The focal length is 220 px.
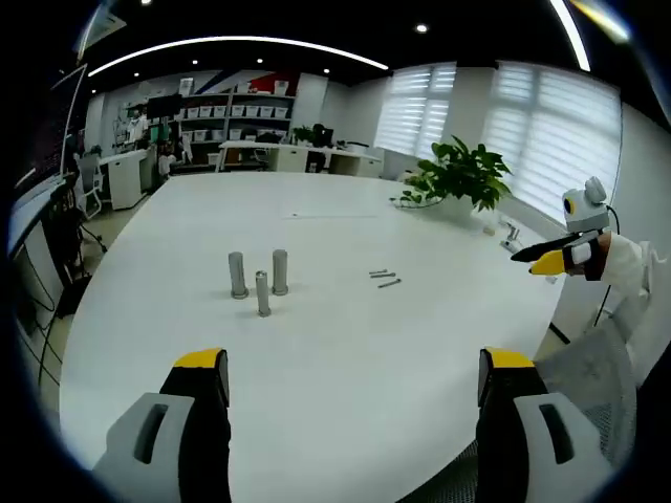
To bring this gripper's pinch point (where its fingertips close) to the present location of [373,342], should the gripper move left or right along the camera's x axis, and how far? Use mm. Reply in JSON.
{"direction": "right", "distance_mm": 27}

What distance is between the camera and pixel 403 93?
3.139 meters

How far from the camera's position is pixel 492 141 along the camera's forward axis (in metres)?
1.954

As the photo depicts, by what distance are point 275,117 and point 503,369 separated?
525.1 centimetres

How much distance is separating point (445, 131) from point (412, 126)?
739 millimetres

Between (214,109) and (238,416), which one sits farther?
(214,109)

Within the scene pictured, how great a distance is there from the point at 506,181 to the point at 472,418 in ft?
8.331

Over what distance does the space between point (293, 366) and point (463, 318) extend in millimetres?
295

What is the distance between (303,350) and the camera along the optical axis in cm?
23.6

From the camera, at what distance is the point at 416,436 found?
16.6cm

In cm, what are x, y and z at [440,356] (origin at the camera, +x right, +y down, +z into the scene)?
(12.6, 13.9, 26.6)

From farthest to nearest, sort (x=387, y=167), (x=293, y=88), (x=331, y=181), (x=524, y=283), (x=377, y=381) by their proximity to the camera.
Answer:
(x=293, y=88)
(x=387, y=167)
(x=331, y=181)
(x=524, y=283)
(x=377, y=381)

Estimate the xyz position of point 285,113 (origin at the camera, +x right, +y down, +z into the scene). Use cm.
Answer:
(-139.4, -310.4, 396.9)

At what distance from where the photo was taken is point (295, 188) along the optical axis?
0.714 meters

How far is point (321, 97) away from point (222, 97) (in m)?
2.253

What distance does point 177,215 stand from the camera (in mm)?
400

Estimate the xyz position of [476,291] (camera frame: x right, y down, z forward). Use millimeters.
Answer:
(280, 78, 430)

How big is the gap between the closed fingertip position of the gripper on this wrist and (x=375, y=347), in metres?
0.161

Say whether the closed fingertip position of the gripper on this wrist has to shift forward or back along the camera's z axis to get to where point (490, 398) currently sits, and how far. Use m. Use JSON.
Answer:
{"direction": "back", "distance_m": 0.055}

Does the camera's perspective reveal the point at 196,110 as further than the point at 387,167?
Yes

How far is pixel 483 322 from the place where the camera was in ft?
1.134

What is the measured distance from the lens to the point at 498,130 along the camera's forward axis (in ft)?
6.045

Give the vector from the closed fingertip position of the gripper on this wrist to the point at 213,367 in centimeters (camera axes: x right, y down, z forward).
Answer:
(-6.4, -1.0, -4.0)

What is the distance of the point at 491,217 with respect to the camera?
49.26 inches

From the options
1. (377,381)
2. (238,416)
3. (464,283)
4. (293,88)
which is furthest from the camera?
(293,88)

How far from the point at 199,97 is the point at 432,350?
5223mm

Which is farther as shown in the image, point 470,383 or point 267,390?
point 470,383
